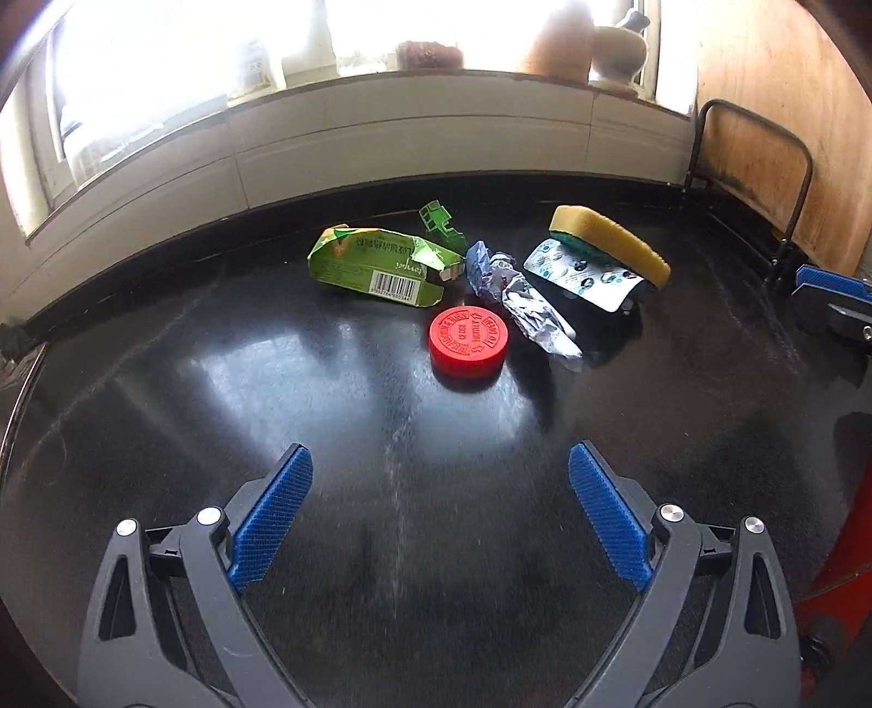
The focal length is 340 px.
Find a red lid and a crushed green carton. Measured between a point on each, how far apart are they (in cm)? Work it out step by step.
Red lid: pixel (470, 340), depth ≈ 20.7 cm
Crushed green carton: pixel (376, 264), depth ≈ 25.3 cm
Gap across the image ≈ 9.1 cm
Depth gap = 25.3 - 20.7 = 4.6 cm
Straight-line distance = √(gap across the image² + depth gap²) = √(9.1² + 4.6²) = 10.2 cm
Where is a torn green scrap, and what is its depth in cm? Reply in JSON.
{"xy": [441, 223], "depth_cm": 28.4}
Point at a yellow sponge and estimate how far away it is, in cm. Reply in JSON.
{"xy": [610, 248], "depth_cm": 21.1}
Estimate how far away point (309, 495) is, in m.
0.157
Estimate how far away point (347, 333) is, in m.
0.238
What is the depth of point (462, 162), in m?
0.357
